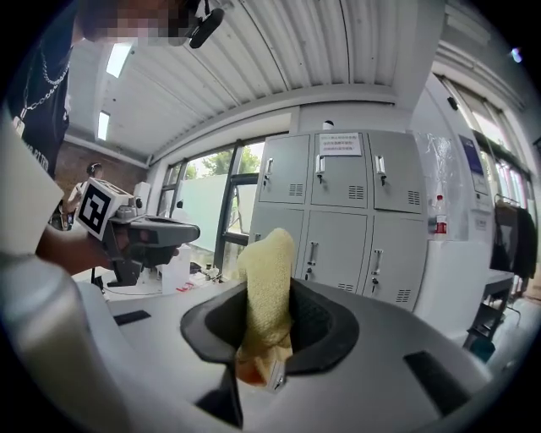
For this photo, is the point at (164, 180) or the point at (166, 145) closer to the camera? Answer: The point at (166, 145)
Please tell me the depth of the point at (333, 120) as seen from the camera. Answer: 1.09 m
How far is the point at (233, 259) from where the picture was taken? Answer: 1.71 m
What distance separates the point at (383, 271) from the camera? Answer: 0.42 m
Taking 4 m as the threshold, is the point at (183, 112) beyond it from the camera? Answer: No
